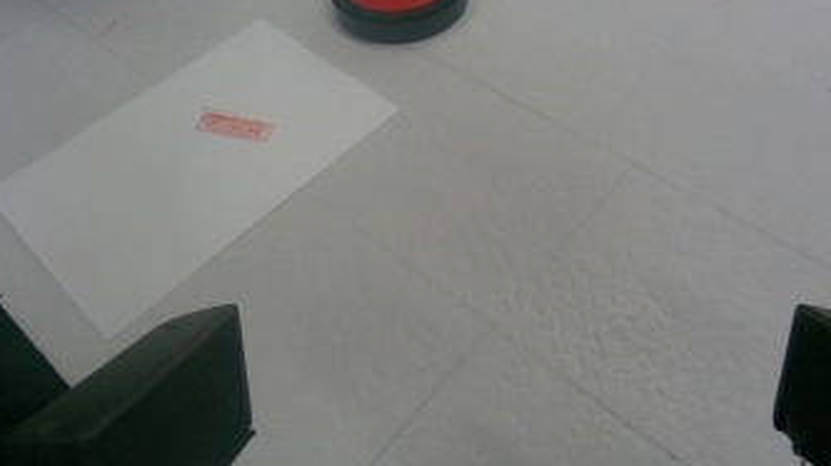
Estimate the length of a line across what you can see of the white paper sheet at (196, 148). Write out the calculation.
True span: about 14.6 cm
Endpoints: (47, 267), (313, 56)
Span in pixels = sqrt((313 - 47)^2 + (267 - 56)^2) = 340 px
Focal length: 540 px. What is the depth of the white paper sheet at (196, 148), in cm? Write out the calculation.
Distance = focal length * true span / span in pixels = 540 * 14.6 / 340 = 23.2 cm
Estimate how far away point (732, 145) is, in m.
0.220
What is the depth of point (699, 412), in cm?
16.9
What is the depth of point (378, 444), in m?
0.170
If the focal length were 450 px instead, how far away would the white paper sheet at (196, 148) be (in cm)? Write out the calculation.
Distance = focal length * true span / span in pixels = 450 * 14.6 / 340 = 19.3 cm
